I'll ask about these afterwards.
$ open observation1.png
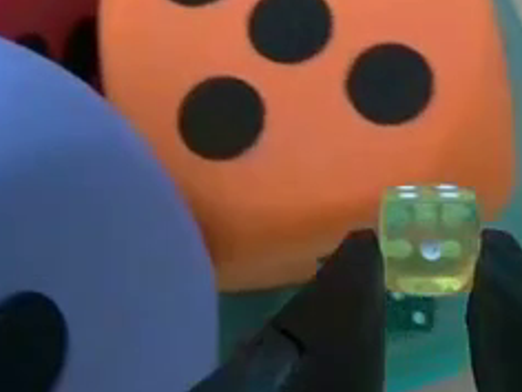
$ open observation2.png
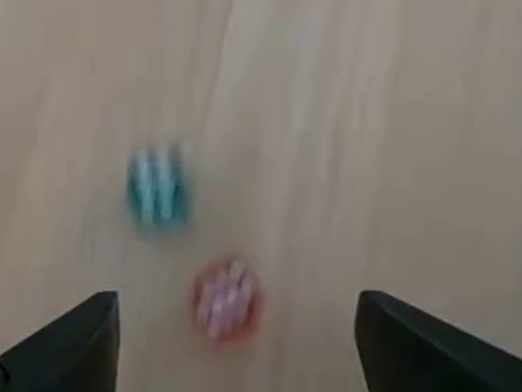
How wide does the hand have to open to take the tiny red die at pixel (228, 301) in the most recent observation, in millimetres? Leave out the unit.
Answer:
18
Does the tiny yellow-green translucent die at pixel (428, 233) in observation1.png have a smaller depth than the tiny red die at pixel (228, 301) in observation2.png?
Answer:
Yes
